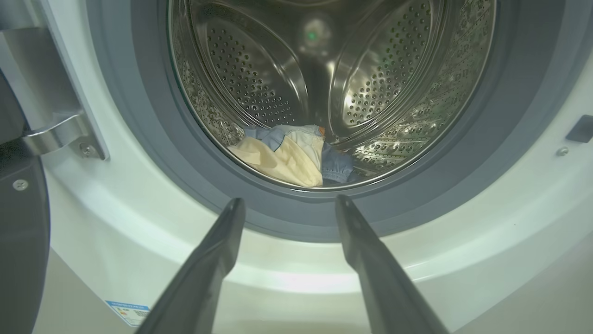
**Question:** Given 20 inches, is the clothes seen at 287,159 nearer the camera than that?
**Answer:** Yes

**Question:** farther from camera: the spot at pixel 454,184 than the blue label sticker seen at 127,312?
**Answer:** No

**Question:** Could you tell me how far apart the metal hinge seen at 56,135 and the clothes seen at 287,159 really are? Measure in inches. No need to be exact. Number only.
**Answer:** 9

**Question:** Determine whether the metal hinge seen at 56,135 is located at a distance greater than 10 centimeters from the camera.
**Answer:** Yes

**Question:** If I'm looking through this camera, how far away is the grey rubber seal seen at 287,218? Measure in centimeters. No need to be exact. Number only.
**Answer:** 24

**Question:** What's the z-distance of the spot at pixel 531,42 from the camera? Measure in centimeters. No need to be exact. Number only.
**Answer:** 15

